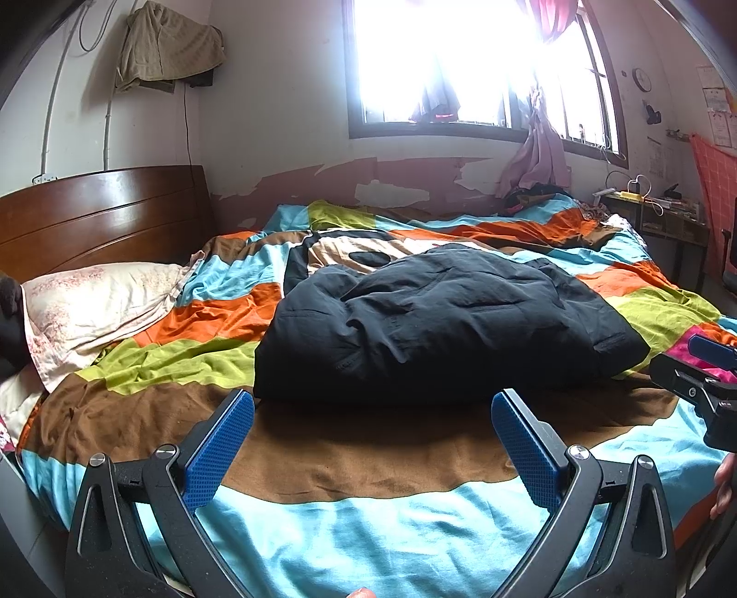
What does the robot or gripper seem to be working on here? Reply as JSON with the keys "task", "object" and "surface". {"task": "folding or handling a garment", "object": "dark padded jacket-like item", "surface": "bed"}
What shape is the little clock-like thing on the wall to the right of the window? It is round.
Please compute the straight-line distance between the spot at (360,365) and the striped quilt at (369,529). (Unit: metres) 0.16
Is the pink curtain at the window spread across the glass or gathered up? gathered up
